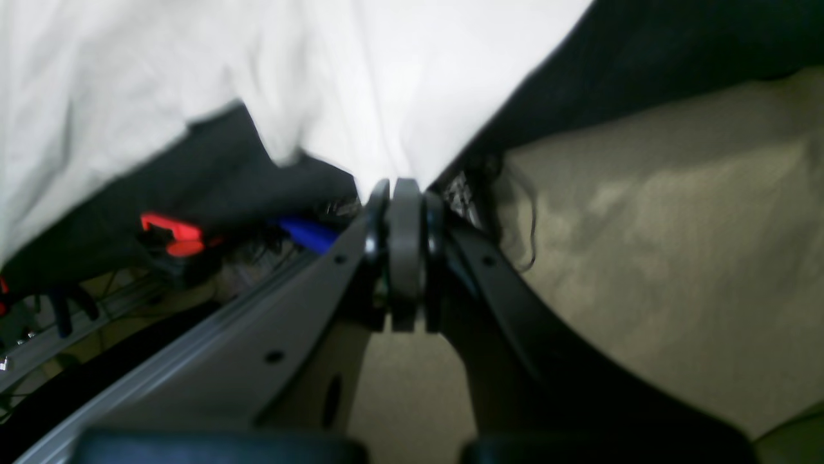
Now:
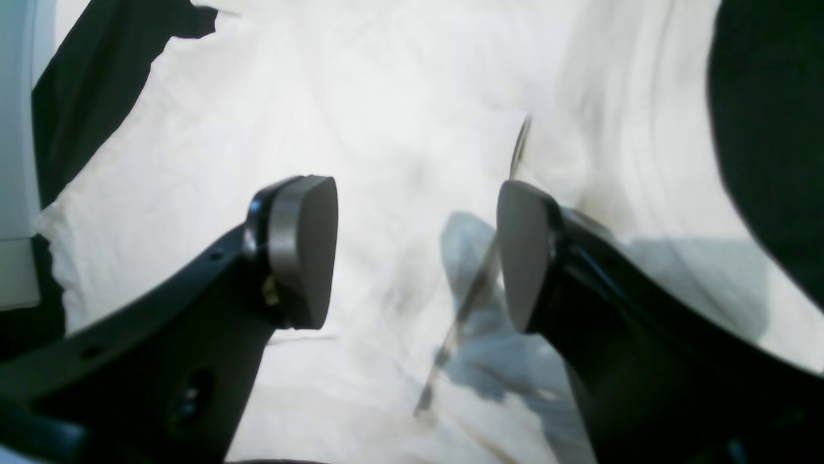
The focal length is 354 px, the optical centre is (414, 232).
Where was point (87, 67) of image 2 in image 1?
out of view
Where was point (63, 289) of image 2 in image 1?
out of view
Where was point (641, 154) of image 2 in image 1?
out of view
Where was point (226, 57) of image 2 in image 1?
out of view
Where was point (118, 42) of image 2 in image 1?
out of view
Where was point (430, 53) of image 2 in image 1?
out of view
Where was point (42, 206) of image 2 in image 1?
out of view
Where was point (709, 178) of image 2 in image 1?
out of view
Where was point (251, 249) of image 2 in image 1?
on the gripper
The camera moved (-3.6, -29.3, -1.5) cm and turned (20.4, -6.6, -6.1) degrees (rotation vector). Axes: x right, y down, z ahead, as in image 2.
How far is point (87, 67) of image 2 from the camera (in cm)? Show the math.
Match in image 1: out of view, so can't triangulate
Depth ≈ 39.5 cm
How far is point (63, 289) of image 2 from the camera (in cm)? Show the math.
Match in image 1: out of view, so can't triangulate
Depth ≈ 46.9 cm
